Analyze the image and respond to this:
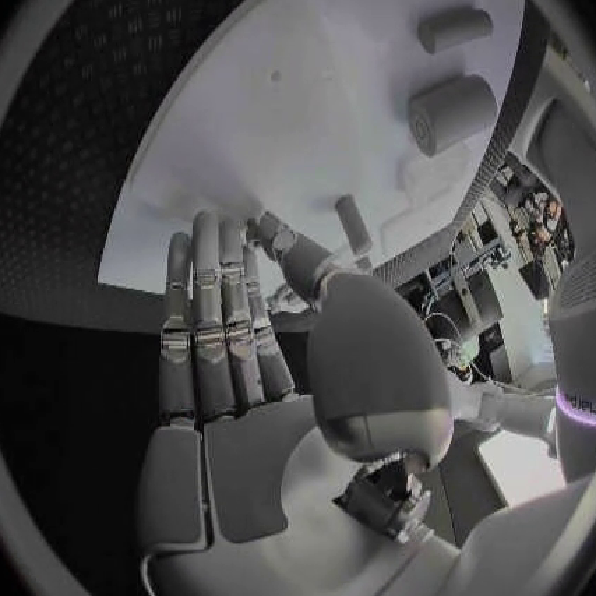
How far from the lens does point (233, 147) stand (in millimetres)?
83

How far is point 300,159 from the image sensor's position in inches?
4.19

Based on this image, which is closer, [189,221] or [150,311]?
[189,221]

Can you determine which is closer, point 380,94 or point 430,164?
point 380,94

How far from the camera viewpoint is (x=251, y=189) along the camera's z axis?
113 millimetres

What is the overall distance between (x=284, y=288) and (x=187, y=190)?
18.7 cm

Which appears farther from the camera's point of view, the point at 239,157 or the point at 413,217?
the point at 413,217

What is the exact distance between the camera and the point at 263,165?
0.332ft

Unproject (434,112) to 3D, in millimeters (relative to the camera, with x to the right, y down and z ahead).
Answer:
(80, -85, 70)

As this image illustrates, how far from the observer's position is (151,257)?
0.121 m

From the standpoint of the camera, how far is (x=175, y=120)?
5.8 centimetres

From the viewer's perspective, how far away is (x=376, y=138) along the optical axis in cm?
10.6

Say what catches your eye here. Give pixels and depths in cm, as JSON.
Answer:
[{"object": "small peg", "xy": [352, 222], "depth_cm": 13.0}, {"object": "board", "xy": [292, 110], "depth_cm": 7.8}]

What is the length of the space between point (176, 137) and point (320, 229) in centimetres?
14.2

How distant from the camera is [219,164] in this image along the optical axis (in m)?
0.088

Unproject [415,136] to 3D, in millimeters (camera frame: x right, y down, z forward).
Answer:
(81, -89, 95)

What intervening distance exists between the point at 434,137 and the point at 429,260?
0.578m

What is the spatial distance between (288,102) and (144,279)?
163mm
